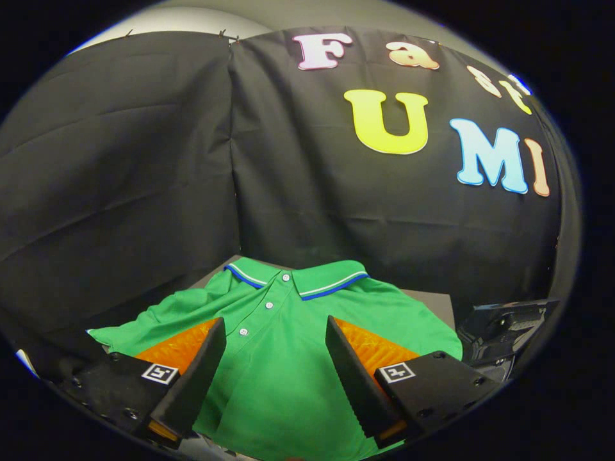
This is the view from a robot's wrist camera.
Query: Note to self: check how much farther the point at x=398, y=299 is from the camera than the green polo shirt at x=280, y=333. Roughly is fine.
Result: 3 cm
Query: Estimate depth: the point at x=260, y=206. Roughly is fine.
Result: 83 cm
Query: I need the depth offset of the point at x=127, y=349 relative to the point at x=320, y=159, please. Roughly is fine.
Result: -65 cm
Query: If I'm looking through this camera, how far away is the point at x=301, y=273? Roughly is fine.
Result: 26 cm
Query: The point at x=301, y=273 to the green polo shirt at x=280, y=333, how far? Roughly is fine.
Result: 10 cm
